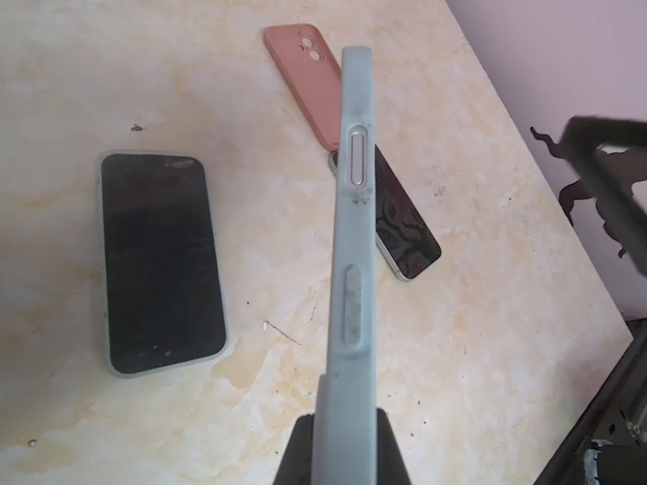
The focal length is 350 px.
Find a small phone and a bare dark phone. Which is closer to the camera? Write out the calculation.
Small phone: at (166, 319), depth ≈ 23.2 cm
Bare dark phone: at (408, 244), depth ≈ 36.4 cm
Compare the depths: 23.2 < 36.4
Closer: small phone
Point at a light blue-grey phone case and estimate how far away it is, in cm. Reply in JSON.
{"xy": [342, 481], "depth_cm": 6.3}
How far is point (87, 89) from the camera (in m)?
0.272
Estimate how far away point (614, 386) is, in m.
0.458
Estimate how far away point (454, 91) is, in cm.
53.9
